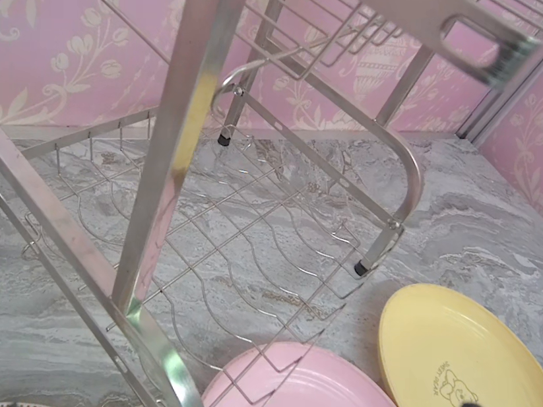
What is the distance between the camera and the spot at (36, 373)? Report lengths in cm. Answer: 32.1
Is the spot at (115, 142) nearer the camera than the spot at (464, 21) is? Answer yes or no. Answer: no
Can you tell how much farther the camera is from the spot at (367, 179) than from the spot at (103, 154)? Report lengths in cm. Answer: 17.1
